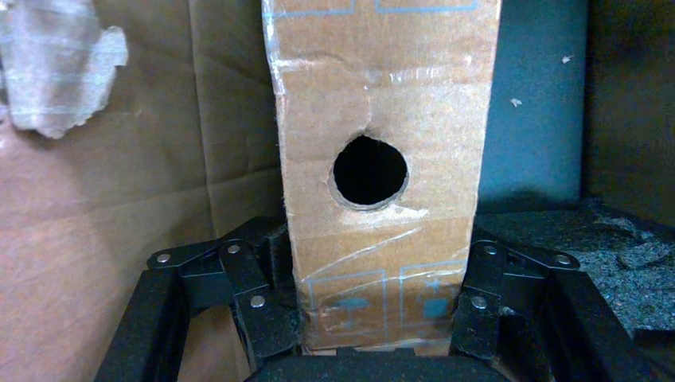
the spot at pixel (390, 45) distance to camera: 8.2 cm
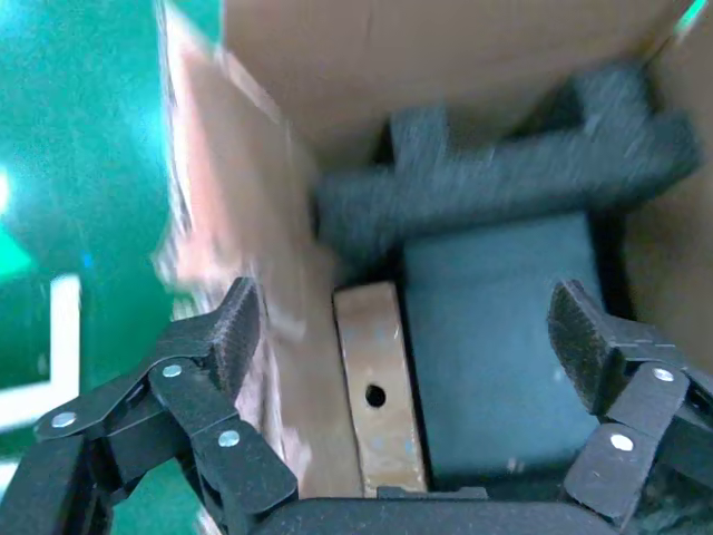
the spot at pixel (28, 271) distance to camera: 43.6 cm
